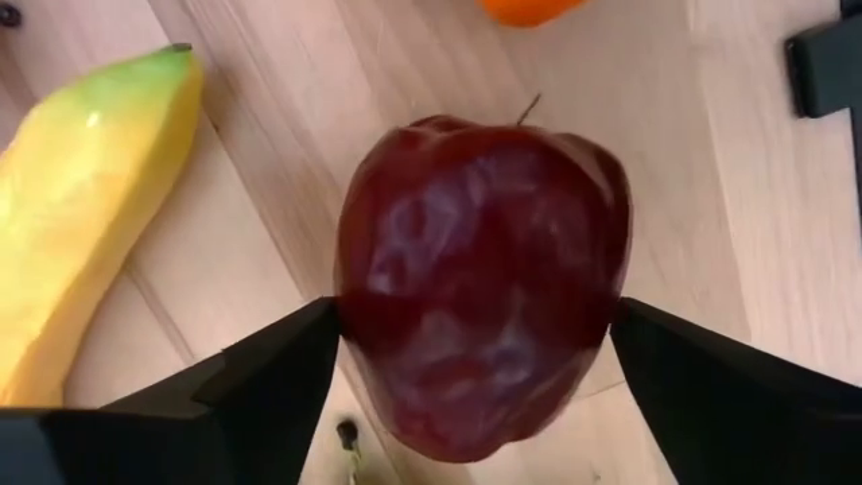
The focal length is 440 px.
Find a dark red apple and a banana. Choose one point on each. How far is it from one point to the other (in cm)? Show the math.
Dark red apple: at (482, 276), depth ≈ 8.2 cm
Banana: at (80, 214), depth ≈ 10.1 cm
Gap across the image ≈ 9.3 cm
Depth gap = 10.1 − 8.2 = 1.9 cm
Straight-line distance = √(gap across the image² + depth gap²) = √(9.3² + 1.9²) = 9.5 cm
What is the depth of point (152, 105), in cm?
10.1
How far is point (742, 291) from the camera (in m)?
0.15
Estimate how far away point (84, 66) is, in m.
0.12
